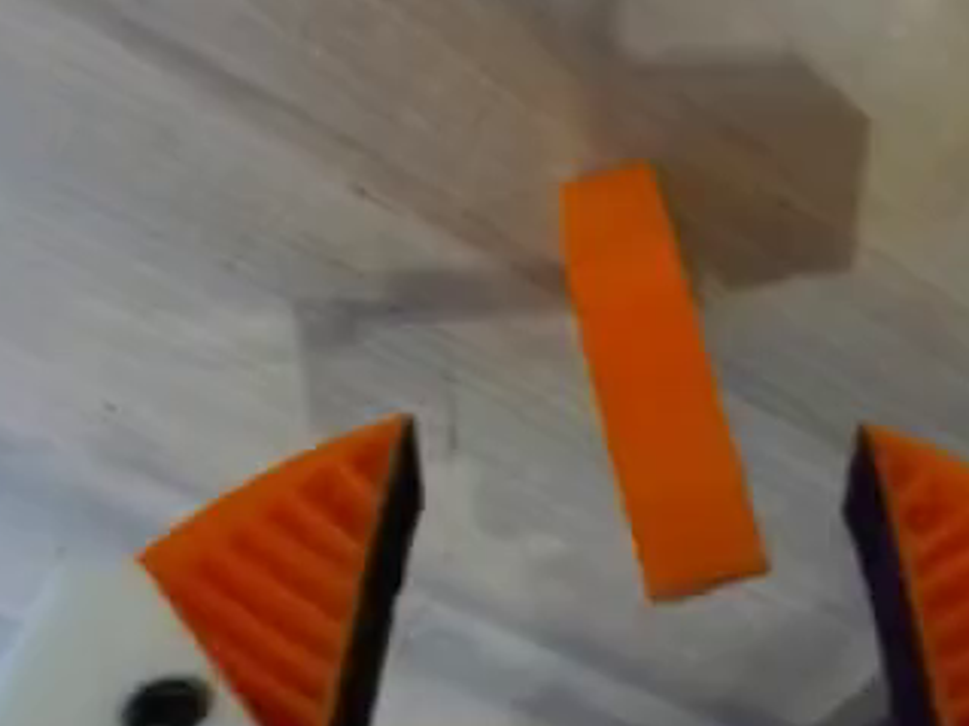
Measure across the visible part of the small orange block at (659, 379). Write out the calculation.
Actual size ~ 1.9 cm
Opposite edges: (597, 396), (709, 367)
Size in the image = sqrt((709 - 597)**2 + (396 - 367)**2) = 116 px
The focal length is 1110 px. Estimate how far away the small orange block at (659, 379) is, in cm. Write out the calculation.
Depth = focal length * actual size / size in the image = 1110 * 1.9 / 116 = 18.2 cm
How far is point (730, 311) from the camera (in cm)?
24.7
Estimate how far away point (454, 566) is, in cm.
27.7
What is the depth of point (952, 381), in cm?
26.1
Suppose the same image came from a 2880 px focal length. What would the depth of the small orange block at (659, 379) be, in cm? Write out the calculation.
Depth = focal length * actual size / size in the image = 2880 * 1.9 / 116 = 47.2 cm
